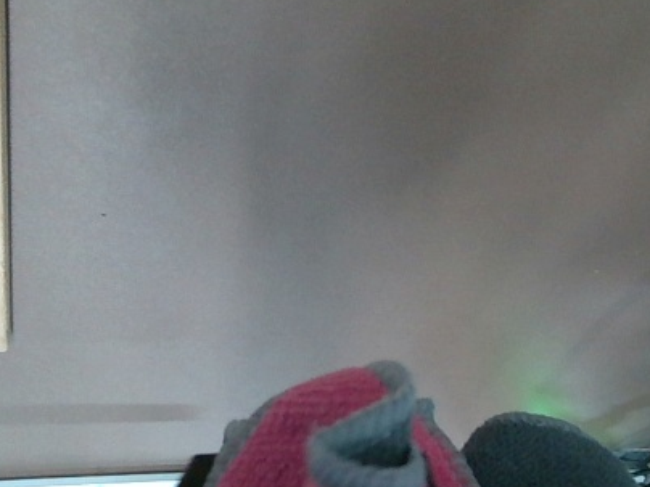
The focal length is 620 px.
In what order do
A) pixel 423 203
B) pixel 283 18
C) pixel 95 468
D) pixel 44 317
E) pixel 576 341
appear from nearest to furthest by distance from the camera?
pixel 283 18 < pixel 423 203 < pixel 44 317 < pixel 576 341 < pixel 95 468

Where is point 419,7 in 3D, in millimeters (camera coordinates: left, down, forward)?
(-50, -124, 327)

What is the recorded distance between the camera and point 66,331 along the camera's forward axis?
1.550 feet

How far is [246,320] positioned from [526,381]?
0.323m

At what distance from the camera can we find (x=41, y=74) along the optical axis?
1.056 ft

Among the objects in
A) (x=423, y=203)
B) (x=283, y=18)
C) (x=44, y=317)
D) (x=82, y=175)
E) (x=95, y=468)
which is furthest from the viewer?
(x=95, y=468)

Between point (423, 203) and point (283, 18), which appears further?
point (423, 203)

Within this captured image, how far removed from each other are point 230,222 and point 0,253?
0.466ft

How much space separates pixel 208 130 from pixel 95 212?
3.70 inches

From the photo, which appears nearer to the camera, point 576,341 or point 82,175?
point 82,175

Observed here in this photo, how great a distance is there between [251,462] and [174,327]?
38.1 cm

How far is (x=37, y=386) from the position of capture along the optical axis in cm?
51.9

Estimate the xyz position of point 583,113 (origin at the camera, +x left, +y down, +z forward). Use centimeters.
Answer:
(-16.4, -8.3, 39.0)

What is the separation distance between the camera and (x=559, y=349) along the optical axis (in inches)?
23.69

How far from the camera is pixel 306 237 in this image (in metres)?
0.434

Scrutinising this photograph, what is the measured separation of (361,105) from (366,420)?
0.269 m

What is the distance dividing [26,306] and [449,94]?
323mm

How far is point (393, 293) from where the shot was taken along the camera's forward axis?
0.496 m

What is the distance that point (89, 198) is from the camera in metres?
0.383

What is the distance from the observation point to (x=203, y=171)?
0.380m

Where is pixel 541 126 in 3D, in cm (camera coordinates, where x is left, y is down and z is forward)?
(-13.8, -7.5, 39.2)

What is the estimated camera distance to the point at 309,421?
122 millimetres

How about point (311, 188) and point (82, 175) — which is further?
point (311, 188)
